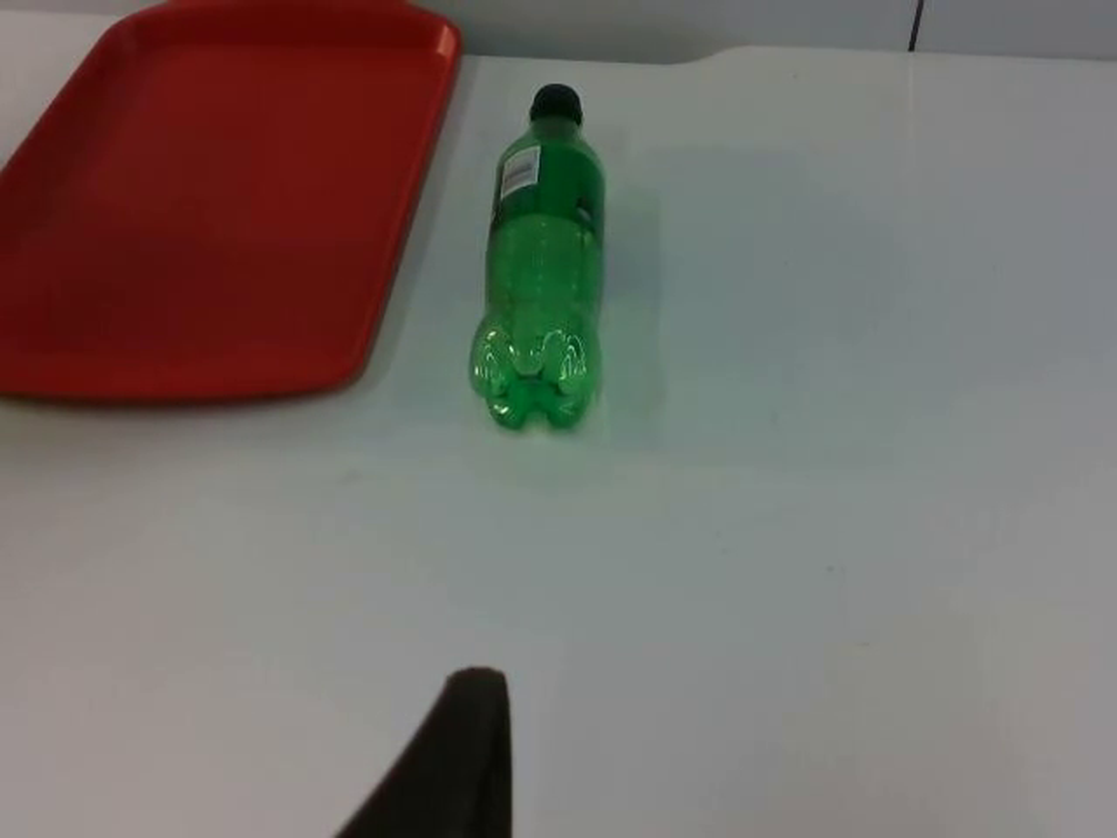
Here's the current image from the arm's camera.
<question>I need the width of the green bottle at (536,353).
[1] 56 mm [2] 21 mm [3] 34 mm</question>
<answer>1</answer>
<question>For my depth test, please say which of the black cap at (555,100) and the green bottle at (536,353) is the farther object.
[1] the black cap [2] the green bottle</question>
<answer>1</answer>
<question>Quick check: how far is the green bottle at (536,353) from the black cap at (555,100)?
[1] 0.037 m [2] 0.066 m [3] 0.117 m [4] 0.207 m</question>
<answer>4</answer>
